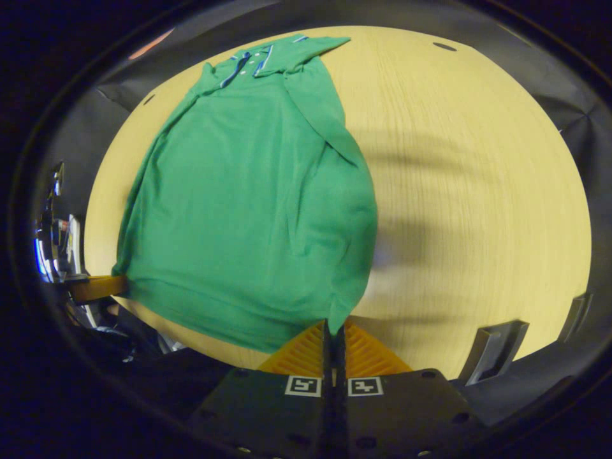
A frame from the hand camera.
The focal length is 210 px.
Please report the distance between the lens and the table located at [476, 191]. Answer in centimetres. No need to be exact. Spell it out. Twelve centimetres
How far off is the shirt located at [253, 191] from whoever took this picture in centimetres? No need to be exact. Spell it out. Sixteen centimetres
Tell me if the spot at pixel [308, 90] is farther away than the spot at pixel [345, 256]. Yes
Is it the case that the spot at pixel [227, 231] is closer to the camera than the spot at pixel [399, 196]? No
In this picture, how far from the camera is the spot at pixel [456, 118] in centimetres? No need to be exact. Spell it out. Thirteen centimetres
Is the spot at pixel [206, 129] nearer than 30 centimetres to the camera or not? Yes
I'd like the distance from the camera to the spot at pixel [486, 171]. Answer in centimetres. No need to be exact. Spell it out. Twelve centimetres
